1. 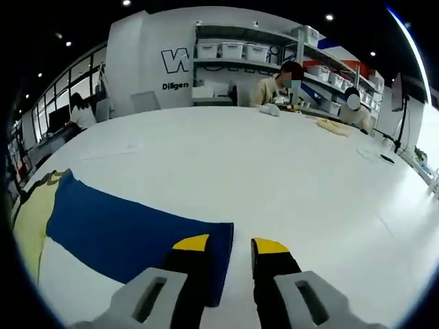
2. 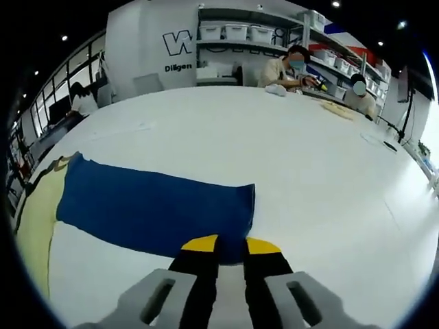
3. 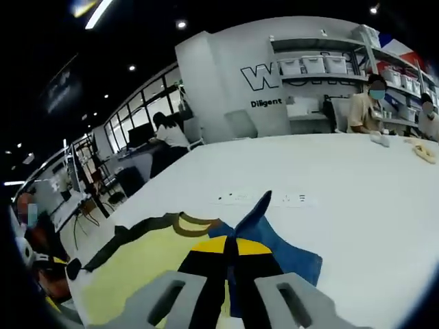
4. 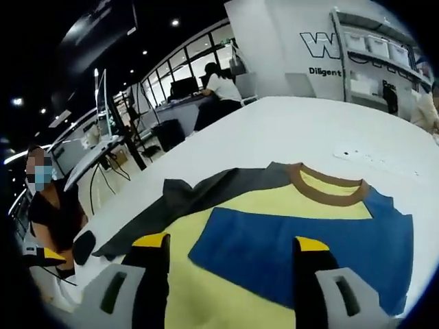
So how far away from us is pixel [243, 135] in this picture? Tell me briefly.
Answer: Close to 39.3 cm.
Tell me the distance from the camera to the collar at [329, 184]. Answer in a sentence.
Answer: It's about 17.8 cm away.
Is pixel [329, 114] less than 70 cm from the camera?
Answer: yes
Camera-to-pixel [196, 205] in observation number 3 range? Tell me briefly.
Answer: About 40.9 cm from the camera.
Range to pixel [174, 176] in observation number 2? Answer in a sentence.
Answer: It's roughly 17.7 cm from the lens.
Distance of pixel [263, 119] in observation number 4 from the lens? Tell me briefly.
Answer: About 47.4 cm from the camera.
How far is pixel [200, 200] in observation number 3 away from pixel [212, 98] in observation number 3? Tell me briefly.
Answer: Just about 219.2 cm.
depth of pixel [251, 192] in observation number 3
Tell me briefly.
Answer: 40.4 cm.
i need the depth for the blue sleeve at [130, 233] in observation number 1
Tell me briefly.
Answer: About 12.4 cm from the camera.
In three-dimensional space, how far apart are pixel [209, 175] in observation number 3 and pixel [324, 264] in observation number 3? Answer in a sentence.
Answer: The distance is about 49.4 cm.
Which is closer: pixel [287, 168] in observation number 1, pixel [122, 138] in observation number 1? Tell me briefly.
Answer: Should be pixel [287, 168] in observation number 1.
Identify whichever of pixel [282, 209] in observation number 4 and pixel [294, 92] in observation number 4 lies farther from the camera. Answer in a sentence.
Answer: Pixel [294, 92] in observation number 4 is the farther one.
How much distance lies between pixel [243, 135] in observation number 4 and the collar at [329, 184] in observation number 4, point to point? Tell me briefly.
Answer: roughly 26.9 cm
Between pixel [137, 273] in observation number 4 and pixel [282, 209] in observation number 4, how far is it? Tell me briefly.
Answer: Approximately 17.1 cm.
